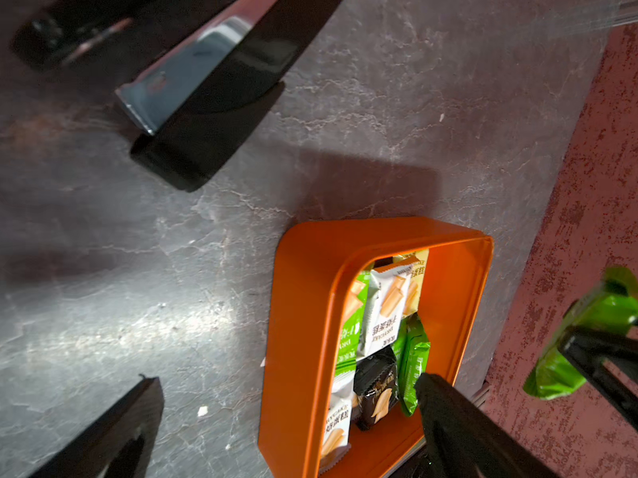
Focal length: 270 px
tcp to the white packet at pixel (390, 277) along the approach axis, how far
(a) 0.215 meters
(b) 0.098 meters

b

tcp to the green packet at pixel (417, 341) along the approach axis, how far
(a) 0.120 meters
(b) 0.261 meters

a

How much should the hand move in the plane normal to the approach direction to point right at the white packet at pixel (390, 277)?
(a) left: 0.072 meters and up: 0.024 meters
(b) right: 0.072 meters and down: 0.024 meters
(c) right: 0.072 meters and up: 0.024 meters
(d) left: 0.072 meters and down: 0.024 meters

b

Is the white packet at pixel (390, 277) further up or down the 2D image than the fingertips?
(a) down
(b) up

b

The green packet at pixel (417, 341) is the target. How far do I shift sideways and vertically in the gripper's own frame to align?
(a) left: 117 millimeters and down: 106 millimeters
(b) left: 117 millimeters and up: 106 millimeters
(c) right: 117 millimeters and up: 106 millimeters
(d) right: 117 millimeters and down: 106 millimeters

d

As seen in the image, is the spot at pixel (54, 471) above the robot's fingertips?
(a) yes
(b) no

b

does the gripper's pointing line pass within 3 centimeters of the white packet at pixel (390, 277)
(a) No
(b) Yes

a

